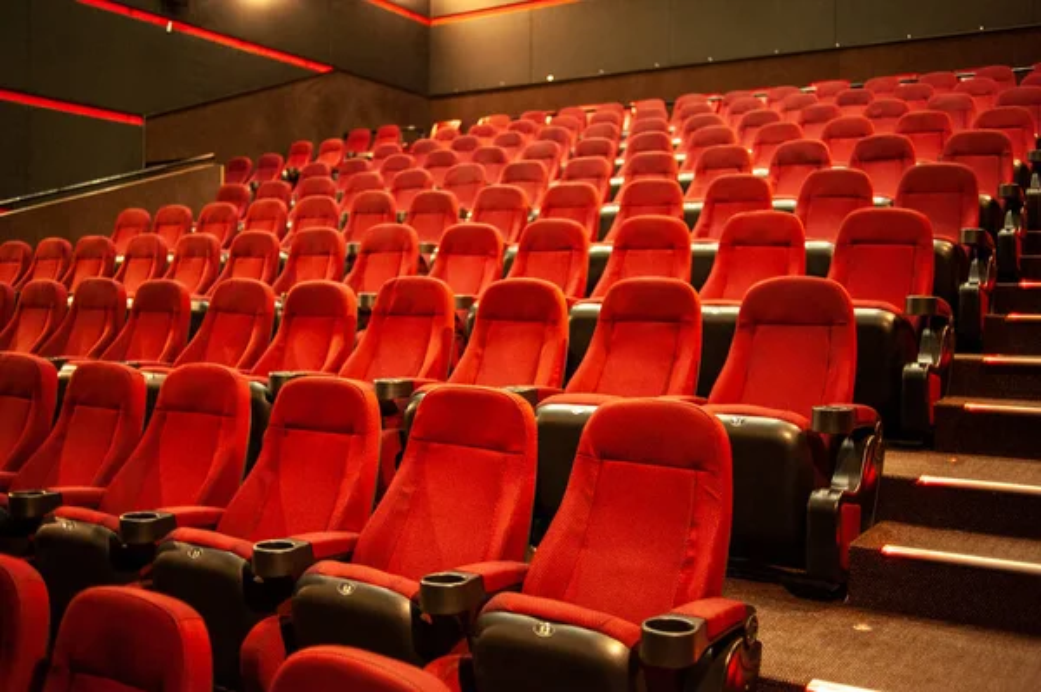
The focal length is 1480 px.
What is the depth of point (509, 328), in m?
4.961
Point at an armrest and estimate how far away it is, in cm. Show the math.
Pixel: (693, 632)
Opposite edges: (641, 652), (753, 609)
Apparent span = sqrt((753 - 641)^2 + (652 - 609)^2) = 120 px
Real span: about 23.6 cm
Distance = focal length * real span / apparent span = 1480 * 23.6 / 120 = 291.1 cm
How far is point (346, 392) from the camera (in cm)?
407.4
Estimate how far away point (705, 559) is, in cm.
320.4
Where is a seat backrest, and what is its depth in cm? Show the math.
Pixel: (641, 512)
Opposite edges: (592, 609), (694, 406)
Apparent span = sqrt((694 - 592)^2 + (609 - 406)^2) = 227 px
Real span: about 51.1 cm
Distance = focal length * real span / apparent span = 1480 * 51.1 / 227 = 333.2 cm
